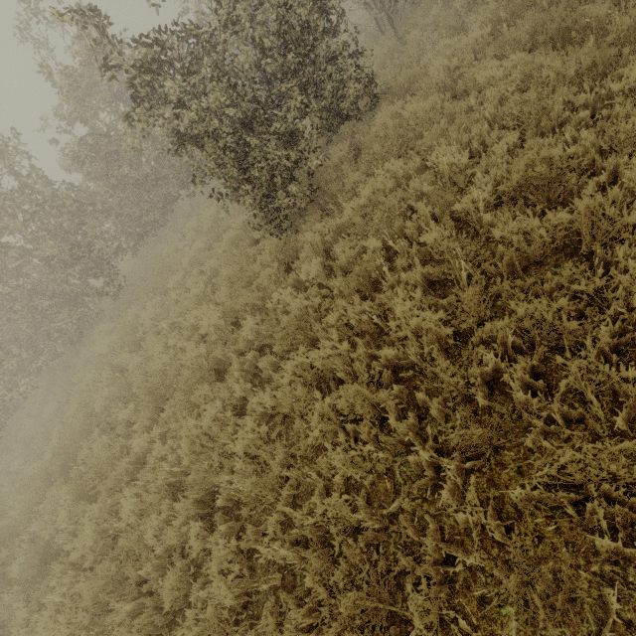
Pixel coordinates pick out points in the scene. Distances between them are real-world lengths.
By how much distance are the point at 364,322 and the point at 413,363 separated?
3.34 feet

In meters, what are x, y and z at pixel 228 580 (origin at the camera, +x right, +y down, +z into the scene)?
(-1.00, 2.92, 3.54)

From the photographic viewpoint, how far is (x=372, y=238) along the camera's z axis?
494 cm

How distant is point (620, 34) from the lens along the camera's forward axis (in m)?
4.47

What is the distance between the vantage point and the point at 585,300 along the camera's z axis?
124 inches

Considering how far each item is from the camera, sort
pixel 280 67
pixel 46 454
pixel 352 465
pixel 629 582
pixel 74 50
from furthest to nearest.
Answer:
1. pixel 74 50
2. pixel 46 454
3. pixel 280 67
4. pixel 352 465
5. pixel 629 582

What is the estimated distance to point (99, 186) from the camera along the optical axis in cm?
1110

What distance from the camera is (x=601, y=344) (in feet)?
8.77

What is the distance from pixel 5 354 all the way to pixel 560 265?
14602 millimetres

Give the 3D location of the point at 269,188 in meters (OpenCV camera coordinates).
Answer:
(-1.05, -2.81, 6.90)

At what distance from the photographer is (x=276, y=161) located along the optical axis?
6250 millimetres

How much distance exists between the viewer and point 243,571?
3562mm

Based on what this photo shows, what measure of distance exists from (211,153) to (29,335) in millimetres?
10575

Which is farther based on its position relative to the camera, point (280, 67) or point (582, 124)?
point (280, 67)

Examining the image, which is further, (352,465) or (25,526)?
(25,526)

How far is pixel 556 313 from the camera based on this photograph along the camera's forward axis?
3014 millimetres

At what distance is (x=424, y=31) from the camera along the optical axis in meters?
9.52

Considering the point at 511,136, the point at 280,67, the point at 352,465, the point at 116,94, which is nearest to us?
the point at 352,465

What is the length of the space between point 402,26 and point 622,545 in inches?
496

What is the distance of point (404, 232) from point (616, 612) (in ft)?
15.0

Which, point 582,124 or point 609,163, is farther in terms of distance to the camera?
point 582,124

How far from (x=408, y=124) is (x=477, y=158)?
2.08 metres

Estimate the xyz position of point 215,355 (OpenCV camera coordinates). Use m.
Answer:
(-2.00, 0.73, 6.19)
